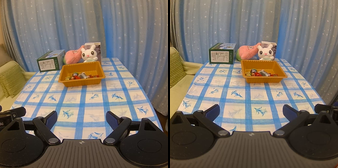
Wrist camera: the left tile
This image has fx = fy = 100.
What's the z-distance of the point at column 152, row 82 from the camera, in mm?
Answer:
962 millimetres
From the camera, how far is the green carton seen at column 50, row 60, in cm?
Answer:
77.3 centimetres
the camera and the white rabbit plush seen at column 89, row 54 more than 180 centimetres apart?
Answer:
No
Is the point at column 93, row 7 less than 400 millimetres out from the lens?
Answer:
No
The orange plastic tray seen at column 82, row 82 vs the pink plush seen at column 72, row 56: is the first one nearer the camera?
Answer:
Yes
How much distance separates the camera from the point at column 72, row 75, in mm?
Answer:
676 millimetres
